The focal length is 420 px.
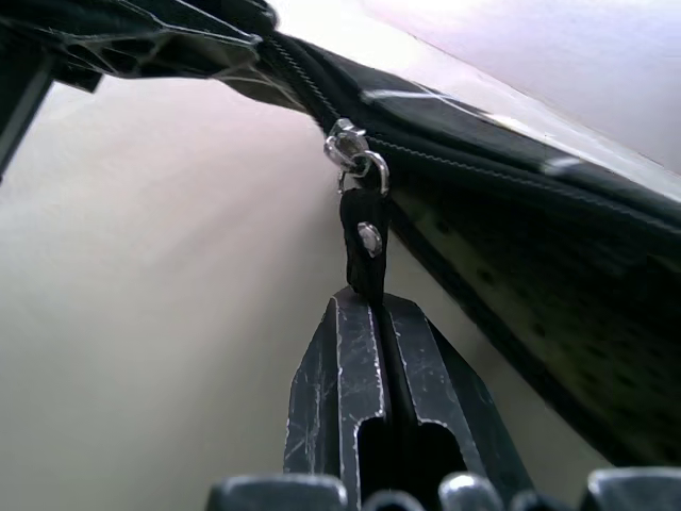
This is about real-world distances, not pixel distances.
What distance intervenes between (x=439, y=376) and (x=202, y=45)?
0.275 feet

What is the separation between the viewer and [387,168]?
0.080 m

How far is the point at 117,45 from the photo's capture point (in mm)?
93

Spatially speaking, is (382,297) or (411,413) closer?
(411,413)

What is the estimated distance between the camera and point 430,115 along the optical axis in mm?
82

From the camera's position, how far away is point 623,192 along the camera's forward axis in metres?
0.069

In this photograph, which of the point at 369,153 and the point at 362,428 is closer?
the point at 362,428

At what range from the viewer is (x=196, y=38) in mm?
91

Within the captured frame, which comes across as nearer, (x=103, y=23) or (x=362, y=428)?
(x=362, y=428)

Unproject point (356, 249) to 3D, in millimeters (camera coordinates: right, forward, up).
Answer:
(4, 81, 1)

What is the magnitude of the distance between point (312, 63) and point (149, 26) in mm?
35

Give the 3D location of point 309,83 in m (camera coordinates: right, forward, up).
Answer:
(-0.005, 0.086, 0.035)

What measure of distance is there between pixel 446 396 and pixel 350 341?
17 mm

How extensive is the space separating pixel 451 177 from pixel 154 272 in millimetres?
149

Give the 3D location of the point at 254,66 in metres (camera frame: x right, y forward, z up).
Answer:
(-0.018, 0.097, 0.044)

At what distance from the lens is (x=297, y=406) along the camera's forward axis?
61mm

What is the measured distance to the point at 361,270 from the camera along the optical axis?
8.1 centimetres

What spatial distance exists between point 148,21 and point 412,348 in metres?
0.085

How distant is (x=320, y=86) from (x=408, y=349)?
5.5cm

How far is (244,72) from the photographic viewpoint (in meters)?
0.102

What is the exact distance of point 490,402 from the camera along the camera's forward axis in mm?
63
